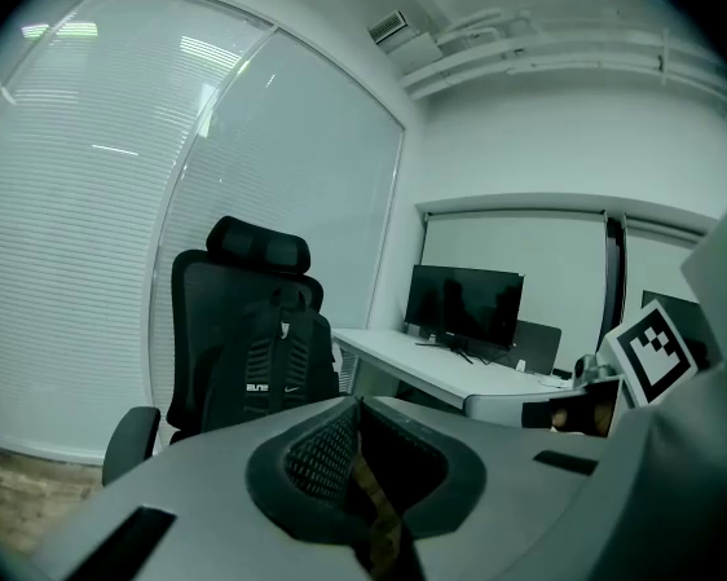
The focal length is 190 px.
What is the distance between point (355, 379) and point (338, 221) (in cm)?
108.7

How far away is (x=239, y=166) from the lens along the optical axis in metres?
0.678

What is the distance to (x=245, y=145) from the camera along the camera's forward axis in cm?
67.3

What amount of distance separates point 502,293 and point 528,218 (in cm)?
72.3

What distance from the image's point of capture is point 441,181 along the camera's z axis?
1.423 m

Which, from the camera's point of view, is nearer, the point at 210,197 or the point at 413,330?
the point at 210,197

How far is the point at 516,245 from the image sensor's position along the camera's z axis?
44.24 inches

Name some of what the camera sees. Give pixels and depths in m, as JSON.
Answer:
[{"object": "chair", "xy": [259, 243], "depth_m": 0.648}]

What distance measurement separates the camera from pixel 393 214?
4.578ft

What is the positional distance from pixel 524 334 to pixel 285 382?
1.126 metres

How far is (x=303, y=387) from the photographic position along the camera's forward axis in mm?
452

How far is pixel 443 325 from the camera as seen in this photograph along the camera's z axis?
106.6 centimetres

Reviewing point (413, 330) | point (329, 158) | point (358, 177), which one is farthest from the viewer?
point (413, 330)

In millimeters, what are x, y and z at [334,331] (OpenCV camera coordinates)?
(-159, 227, 1044)

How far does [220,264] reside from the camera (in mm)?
558

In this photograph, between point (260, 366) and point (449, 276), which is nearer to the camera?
point (260, 366)

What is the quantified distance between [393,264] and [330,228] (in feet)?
1.933

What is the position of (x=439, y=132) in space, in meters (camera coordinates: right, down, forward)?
(0.706, -1.476, 1.500)
